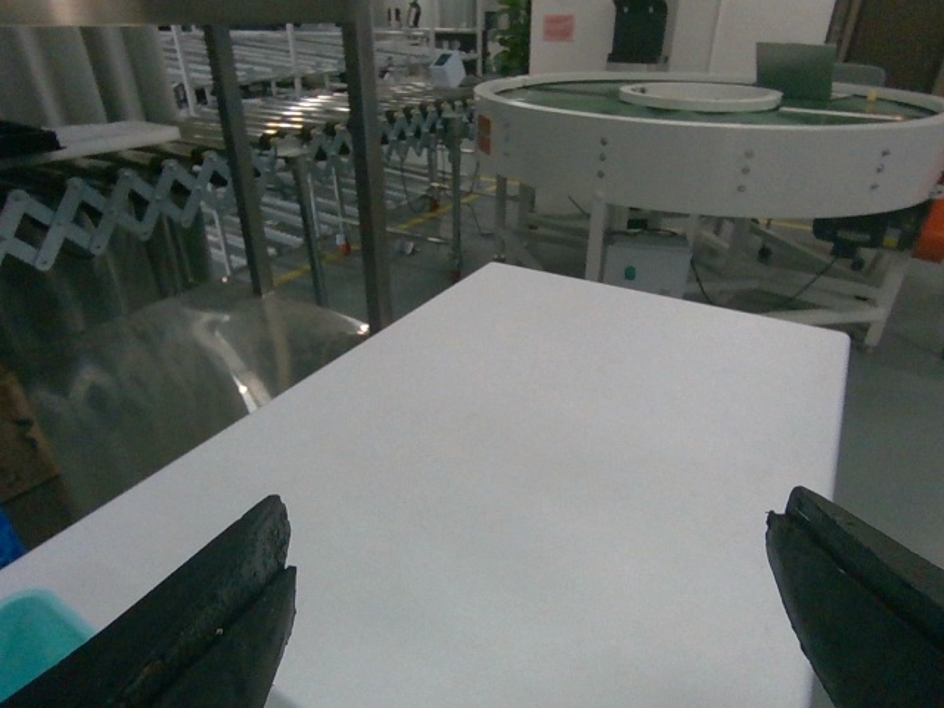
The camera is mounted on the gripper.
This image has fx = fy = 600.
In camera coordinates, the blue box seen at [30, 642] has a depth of 10.7 in.
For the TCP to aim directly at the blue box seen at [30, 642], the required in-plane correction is 8.5 in to the left and 6.8 in down.
